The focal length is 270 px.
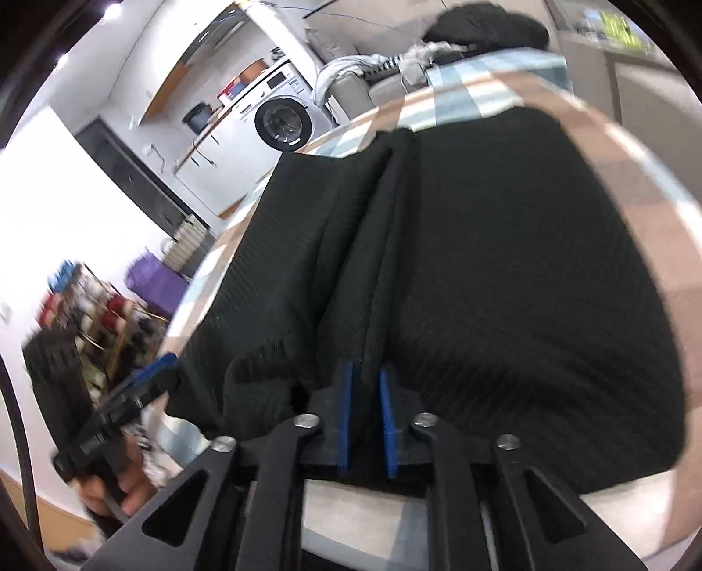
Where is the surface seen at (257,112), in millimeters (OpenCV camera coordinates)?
(-829, -1523, 1623)

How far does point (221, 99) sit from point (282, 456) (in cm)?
281.4

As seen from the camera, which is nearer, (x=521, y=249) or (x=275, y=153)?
(x=521, y=249)

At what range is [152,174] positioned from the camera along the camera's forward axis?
210.1 centimetres

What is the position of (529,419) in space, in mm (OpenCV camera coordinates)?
(71, 49, 89)

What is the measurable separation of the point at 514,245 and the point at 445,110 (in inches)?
12.74

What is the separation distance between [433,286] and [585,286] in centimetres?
8.7

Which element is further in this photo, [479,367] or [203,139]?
[203,139]

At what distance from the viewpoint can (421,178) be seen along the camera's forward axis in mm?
206

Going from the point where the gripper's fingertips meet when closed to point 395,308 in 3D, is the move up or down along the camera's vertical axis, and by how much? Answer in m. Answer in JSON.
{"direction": "up", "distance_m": 0.033}

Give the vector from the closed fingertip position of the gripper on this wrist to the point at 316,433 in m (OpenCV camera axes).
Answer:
(-0.014, 0.003, -0.056)

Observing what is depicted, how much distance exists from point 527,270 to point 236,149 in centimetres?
272.3

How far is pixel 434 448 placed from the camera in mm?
64

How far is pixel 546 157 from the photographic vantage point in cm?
14.6

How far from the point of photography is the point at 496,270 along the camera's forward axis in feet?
0.44

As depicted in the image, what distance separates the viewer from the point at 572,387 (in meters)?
0.08

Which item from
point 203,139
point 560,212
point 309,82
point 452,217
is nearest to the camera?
point 560,212

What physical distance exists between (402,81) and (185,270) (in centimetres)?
181.9

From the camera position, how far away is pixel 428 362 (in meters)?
0.12

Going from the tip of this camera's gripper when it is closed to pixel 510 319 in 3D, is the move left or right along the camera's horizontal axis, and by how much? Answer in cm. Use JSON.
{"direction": "right", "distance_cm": 7.2}

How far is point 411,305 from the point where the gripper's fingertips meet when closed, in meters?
0.05

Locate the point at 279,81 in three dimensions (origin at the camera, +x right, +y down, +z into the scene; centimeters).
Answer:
(-62.1, -168.2, 144.4)

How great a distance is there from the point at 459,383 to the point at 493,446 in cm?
5.2

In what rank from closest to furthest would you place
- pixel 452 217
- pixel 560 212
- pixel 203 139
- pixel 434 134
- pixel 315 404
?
pixel 315 404 → pixel 560 212 → pixel 452 217 → pixel 434 134 → pixel 203 139

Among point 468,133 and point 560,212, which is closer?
point 560,212

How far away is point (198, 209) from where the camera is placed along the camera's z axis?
2.65 meters

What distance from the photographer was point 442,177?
0.20 m
